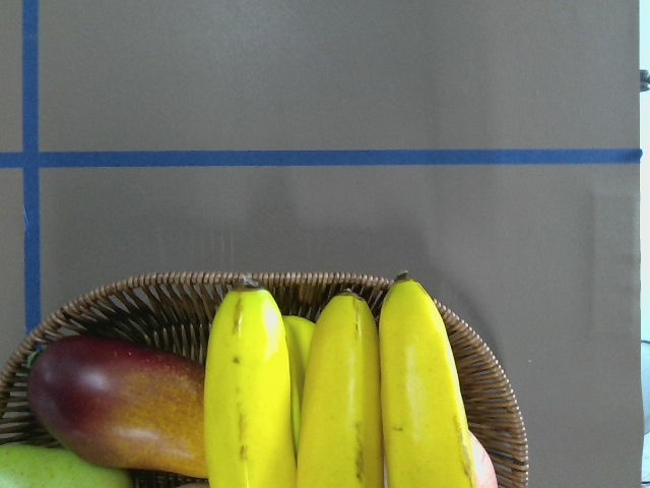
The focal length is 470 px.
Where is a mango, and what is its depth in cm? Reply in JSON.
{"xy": [120, 402], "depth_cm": 23.9}
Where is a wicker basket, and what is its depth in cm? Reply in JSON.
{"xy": [164, 310], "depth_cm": 28.7}
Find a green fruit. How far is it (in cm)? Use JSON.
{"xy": [27, 467], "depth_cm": 24.4}
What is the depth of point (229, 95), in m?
0.31
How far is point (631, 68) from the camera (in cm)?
31.7
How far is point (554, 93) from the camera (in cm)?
31.4
